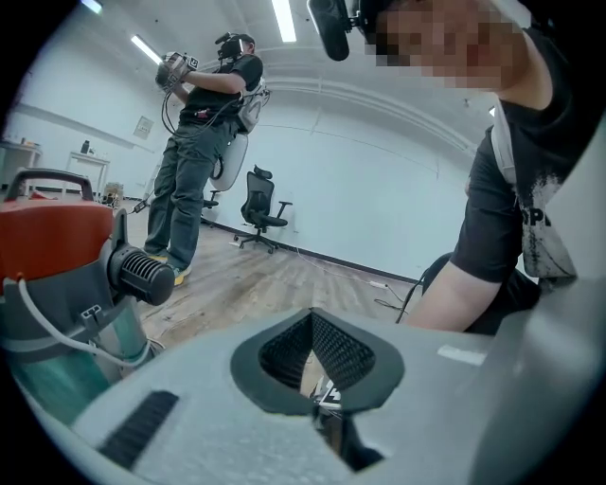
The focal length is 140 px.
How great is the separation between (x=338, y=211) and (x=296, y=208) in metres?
0.731

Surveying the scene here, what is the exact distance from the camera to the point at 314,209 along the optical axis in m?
2.451

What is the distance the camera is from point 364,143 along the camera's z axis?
223.5 cm

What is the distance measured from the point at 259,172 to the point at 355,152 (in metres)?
1.742

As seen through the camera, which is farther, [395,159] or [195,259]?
[395,159]

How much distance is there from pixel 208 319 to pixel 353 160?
284.5cm

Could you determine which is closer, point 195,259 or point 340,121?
point 195,259

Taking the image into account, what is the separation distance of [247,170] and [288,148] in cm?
91.5

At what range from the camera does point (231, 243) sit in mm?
1924

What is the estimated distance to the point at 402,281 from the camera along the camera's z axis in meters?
2.124

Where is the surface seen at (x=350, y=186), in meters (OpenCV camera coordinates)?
(0.801, -0.962, 2.340)

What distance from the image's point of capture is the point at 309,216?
2.471 m

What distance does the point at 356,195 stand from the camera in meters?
2.341

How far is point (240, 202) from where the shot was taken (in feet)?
8.668

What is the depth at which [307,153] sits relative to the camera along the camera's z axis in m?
2.391

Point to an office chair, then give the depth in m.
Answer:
(260, 204), 2.207 m

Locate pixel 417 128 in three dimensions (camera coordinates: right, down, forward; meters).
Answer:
(2.308, -2.327, 2.017)

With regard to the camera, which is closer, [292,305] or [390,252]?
[292,305]
